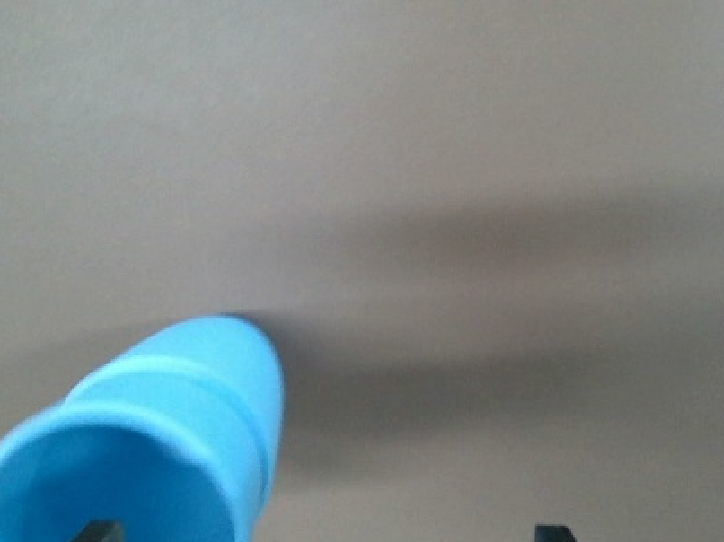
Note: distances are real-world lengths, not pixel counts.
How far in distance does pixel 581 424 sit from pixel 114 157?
26.1 centimetres

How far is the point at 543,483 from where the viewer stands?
0.355 metres

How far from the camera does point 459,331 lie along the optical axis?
338mm

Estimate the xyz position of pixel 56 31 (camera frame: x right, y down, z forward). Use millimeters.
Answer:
(-135, -106, 312)

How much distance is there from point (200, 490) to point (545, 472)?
0.186m

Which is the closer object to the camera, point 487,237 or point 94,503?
point 94,503

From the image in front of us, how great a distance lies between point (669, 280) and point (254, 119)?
0.211m

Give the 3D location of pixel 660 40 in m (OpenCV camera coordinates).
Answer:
(0.134, -0.103, 0.309)

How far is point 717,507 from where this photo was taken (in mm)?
357

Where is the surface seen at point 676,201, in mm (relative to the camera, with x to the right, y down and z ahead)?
(148, -33, 324)

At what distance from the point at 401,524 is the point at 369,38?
243mm

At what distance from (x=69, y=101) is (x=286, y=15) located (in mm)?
106

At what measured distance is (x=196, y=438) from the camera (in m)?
0.196

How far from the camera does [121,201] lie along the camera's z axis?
328 mm

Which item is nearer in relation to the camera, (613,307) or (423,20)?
(423,20)

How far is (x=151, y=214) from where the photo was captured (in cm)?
32.9

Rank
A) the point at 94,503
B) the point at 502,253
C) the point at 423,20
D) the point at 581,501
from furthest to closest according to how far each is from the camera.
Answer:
the point at 581,501 > the point at 502,253 > the point at 423,20 > the point at 94,503

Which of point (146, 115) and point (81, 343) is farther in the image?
point (81, 343)

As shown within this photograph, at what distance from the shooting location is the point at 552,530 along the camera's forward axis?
0.141 metres

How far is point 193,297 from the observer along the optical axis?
0.337 m

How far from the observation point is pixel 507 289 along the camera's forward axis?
0.334 meters

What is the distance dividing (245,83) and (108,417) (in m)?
0.174

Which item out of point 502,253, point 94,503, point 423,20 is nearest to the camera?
point 94,503
